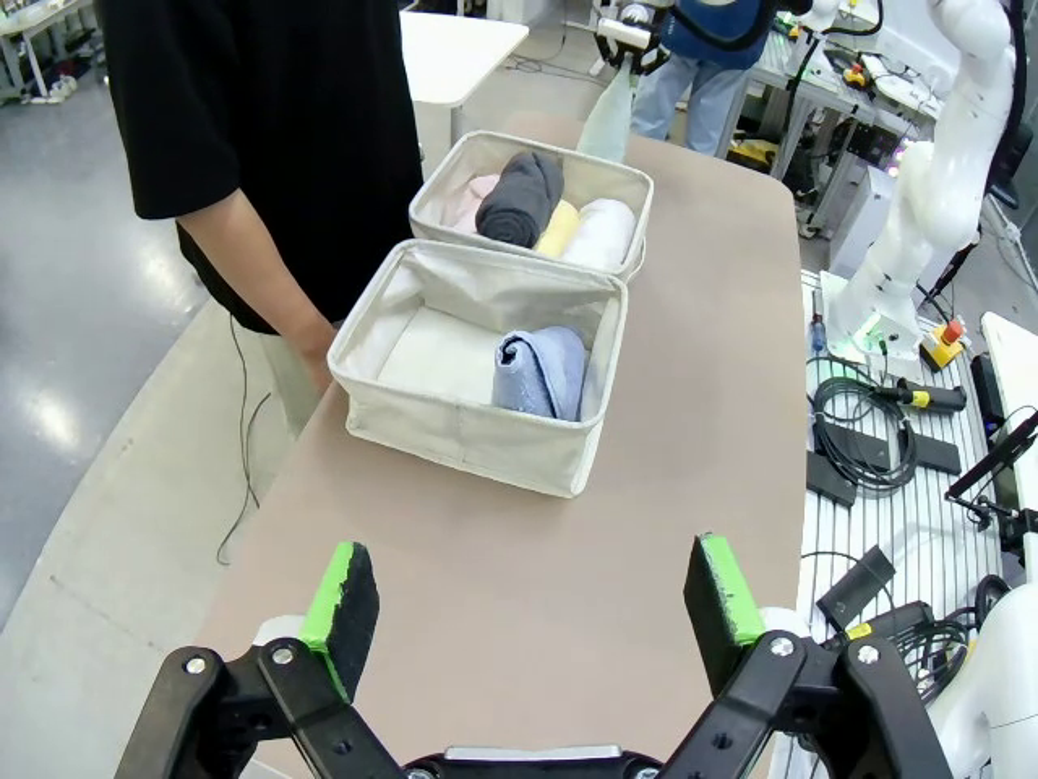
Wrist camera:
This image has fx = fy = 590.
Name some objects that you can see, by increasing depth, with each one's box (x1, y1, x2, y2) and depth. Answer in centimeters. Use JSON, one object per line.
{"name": "blue rolled towel", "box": [491, 326, 587, 422], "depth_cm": 56.1}
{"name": "dark gray rolled towel", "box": [475, 153, 564, 248], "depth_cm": 71.8}
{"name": "white fabric storage bin", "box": [328, 240, 628, 497], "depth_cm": 72.1}
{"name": "black power adapter", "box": [816, 545, 895, 631], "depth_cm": 73.4}
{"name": "white rolled towel", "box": [561, 198, 636, 273], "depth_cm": 73.5}
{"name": "white table", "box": [769, 271, 1002, 779], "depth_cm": 77.4}
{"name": "yellow rolled towel", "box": [534, 200, 581, 258], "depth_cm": 77.6}
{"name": "white fabric storage bin", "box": [409, 131, 654, 281], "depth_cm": 80.7}
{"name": "pink rolled towel", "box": [443, 174, 500, 234], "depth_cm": 82.8}
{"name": "white table", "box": [981, 312, 1038, 508], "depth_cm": 97.6}
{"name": "blue screwdriver", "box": [809, 289, 827, 355], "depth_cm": 100.3}
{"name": "white table", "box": [401, 11, 529, 144], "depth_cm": 127.4}
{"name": "white table", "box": [717, 31, 876, 180], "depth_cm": 178.0}

